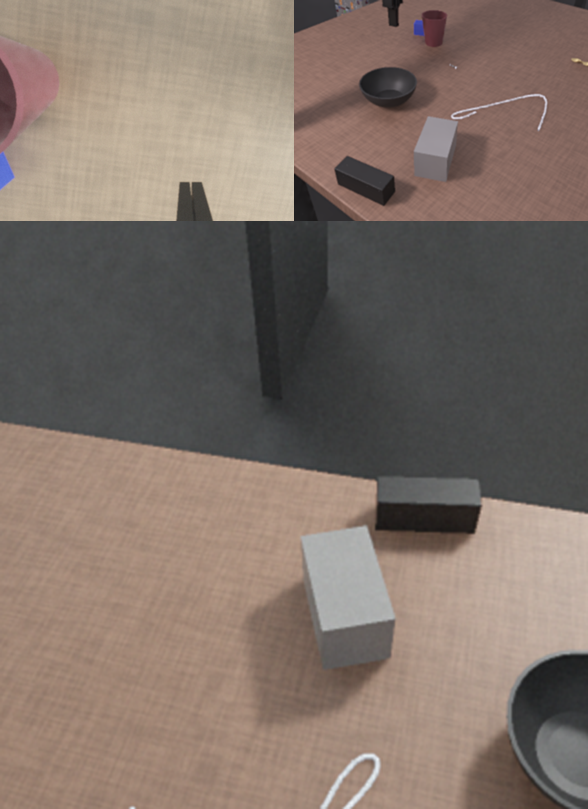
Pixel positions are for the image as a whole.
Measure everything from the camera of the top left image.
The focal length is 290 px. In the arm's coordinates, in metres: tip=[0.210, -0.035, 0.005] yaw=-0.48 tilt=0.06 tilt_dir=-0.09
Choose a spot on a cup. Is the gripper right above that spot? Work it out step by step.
Cup: at (1, 93)
Where the gripper would land: (179, 150)
Error right in the image ≈ -0.123 m
Error up in the image ≈ 0.043 m
Image right, in the arm's axes = (cos(yaw), sin(yaw)) = (cos(-0.48), sin(-0.48)) = (0.887, -0.462)
Image up, in the arm's axes = (-sin(yaw), cos(yaw)) = (0.462, 0.887)
Move = error right · image right + error up · image up = -0.123 · (0.887, -0.462) + 0.043 · (0.462, 0.887) = (-0.089, 0.095) m
Target = tip + move = (0.210, -0.035) + (-0.089, 0.095) = (0.121, 0.060) m
Length of the move = √((-0.089)² + 0.095²) = 0.130 m
Lined up (within 0.02 m)? 0.130 ≥ 0.02, so no
